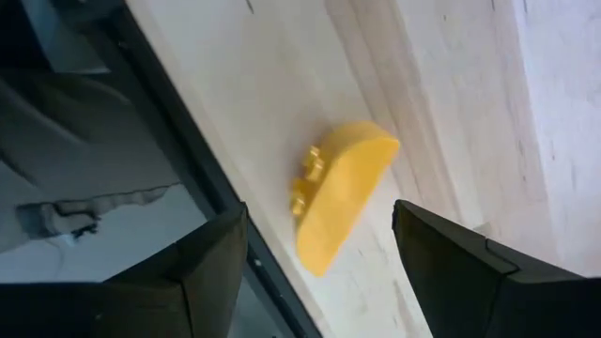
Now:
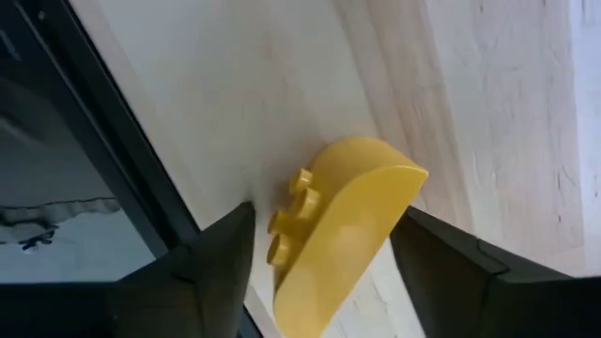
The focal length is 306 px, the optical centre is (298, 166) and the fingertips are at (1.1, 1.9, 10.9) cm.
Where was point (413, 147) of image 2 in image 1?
[399, 126]
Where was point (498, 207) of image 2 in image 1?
[471, 173]
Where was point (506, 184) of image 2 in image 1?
[477, 155]
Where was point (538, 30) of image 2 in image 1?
[491, 29]
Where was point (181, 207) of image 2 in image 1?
[224, 179]
